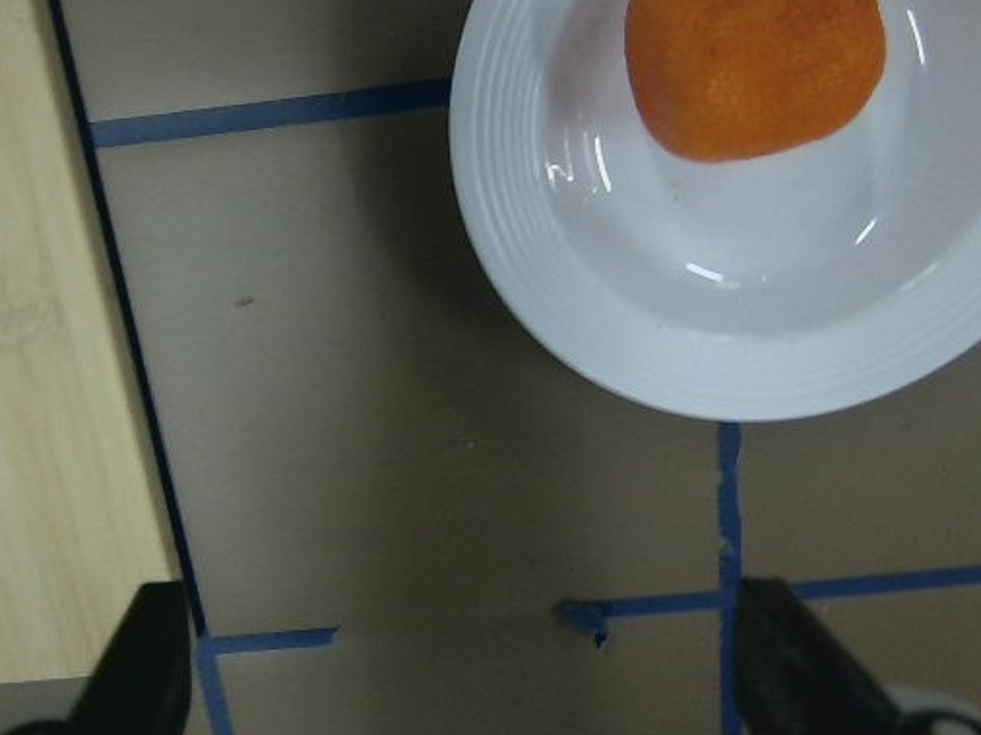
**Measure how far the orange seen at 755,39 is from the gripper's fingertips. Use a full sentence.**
Measured at the fingertips, my distance to the orange seen at 755,39 is 18.2 centimetres.

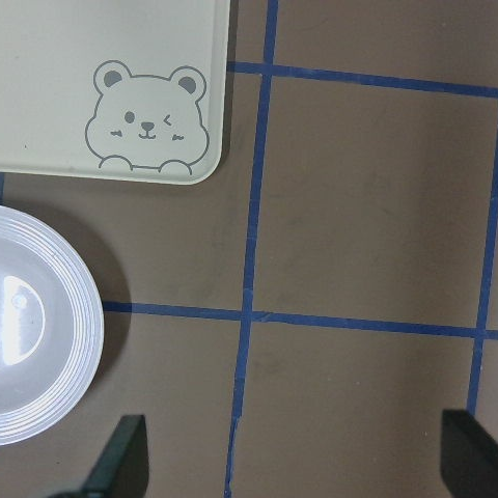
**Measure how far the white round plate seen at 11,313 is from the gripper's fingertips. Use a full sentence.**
Measured at the fingertips, my distance to the white round plate seen at 11,313 is 38.6 centimetres.

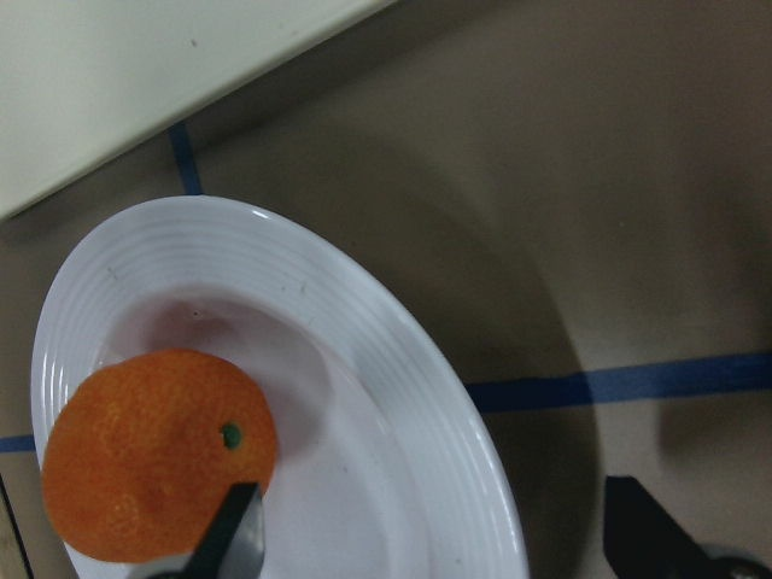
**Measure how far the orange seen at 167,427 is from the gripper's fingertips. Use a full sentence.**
Measured at the fingertips, my distance to the orange seen at 167,427 is 8.3 centimetres.

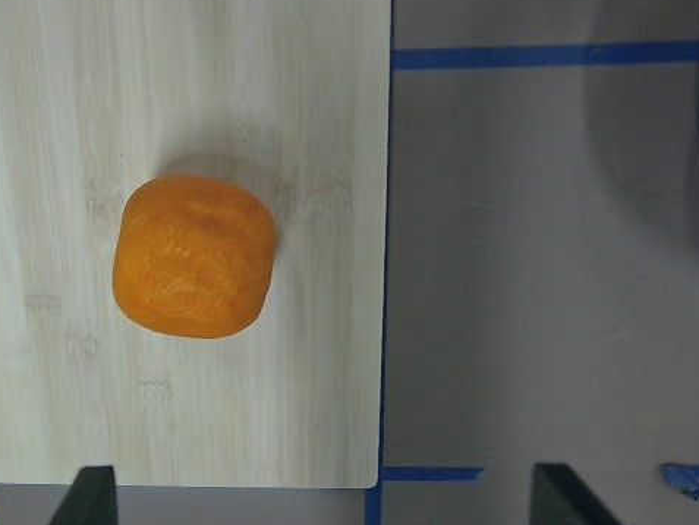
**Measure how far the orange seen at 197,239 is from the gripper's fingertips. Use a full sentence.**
Measured at the fingertips, my distance to the orange seen at 197,239 is 13.9 centimetres.

